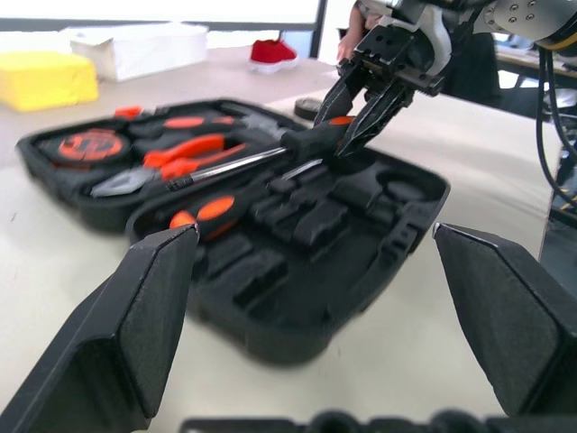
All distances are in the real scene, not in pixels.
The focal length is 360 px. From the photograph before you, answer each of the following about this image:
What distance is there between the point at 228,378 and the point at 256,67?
0.669 m

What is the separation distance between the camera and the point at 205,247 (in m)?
0.216

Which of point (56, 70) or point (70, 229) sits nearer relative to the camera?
point (70, 229)

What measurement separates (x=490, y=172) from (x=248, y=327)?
379 millimetres

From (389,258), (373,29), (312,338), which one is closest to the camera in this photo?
(312,338)

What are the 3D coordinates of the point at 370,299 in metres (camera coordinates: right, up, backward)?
(0.044, -0.042, -0.187)

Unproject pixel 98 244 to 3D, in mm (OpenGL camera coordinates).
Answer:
(-121, -16, -228)

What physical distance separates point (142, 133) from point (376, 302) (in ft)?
0.817

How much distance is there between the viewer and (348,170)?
321 mm

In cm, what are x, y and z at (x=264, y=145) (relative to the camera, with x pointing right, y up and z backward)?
(-2.0, 6.8, -32.7)

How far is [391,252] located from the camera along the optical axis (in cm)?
21.3

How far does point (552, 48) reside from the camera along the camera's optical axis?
0.304m

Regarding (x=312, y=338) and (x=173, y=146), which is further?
(x=173, y=146)

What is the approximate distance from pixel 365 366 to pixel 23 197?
0.267 metres

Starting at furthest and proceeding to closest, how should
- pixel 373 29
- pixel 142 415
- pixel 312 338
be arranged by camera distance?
pixel 373 29
pixel 312 338
pixel 142 415

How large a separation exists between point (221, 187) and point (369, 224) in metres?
0.115

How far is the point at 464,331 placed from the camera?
87 mm

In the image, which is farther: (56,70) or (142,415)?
(56,70)

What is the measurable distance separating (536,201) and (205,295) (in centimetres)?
36.2

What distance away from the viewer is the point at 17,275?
0.644ft

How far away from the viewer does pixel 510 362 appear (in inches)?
2.76

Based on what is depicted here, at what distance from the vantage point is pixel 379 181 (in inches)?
12.39

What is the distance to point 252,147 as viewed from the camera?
1.061ft
